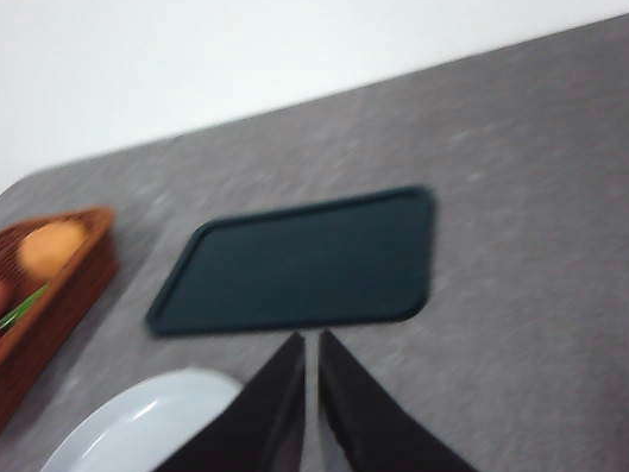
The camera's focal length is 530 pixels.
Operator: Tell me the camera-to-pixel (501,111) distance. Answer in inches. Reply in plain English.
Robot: Roughly 22.1 inches from the viewpoint.
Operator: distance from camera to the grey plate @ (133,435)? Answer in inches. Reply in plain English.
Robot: Around 15.9 inches.
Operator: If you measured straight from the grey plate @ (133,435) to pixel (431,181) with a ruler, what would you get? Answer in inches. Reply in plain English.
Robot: That's roughly 13.3 inches.
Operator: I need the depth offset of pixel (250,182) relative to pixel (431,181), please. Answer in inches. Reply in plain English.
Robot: By about 5.3 inches.
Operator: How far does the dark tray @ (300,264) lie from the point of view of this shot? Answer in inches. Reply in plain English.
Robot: The camera is 19.1 inches from the dark tray @ (300,264).
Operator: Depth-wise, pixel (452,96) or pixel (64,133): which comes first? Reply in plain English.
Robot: Pixel (452,96) is nearer.
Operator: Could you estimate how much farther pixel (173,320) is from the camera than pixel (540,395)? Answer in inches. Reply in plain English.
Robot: My estimate is 7.0 inches.
